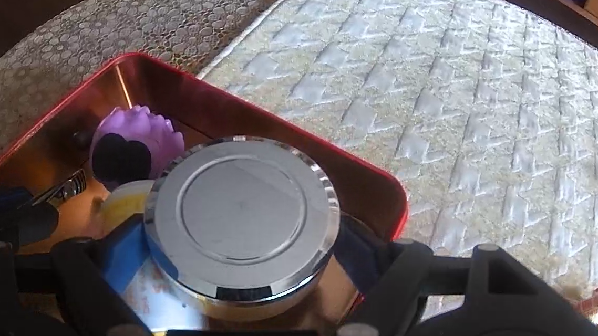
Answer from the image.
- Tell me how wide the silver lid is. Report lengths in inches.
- 2.2 inches or so.
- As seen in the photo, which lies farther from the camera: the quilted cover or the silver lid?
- The quilted cover is deeper.
